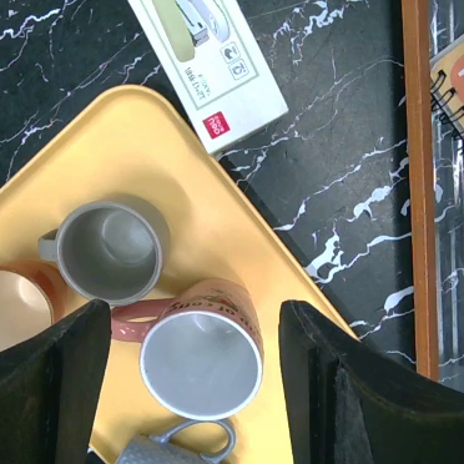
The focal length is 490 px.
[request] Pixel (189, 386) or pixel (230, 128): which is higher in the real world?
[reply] Pixel (189, 386).
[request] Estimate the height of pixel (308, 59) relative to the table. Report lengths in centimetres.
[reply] 0.0 cm.
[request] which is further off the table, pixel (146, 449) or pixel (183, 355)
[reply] Pixel (183, 355).
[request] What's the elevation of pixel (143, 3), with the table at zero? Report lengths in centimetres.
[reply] 3.5 cm.
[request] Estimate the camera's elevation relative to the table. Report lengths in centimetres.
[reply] 33.0 cm.
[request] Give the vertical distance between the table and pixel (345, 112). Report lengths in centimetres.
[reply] 0.0 cm.
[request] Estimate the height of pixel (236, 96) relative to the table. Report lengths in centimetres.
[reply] 3.5 cm.
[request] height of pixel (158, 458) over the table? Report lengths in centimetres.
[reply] 3.9 cm.
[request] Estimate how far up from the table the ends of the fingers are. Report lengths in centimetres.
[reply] 19.3 cm.
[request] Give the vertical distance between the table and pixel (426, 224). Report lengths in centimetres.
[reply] 2.6 cm.
